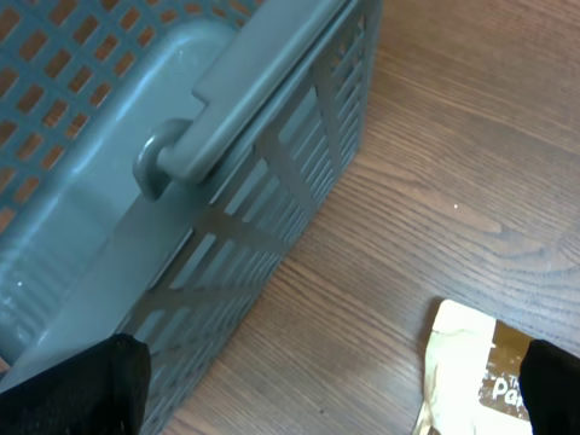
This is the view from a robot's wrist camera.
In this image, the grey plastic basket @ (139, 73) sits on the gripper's left.
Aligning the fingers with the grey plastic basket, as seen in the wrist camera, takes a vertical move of 31 mm up.
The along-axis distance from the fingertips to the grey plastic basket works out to 343 mm.
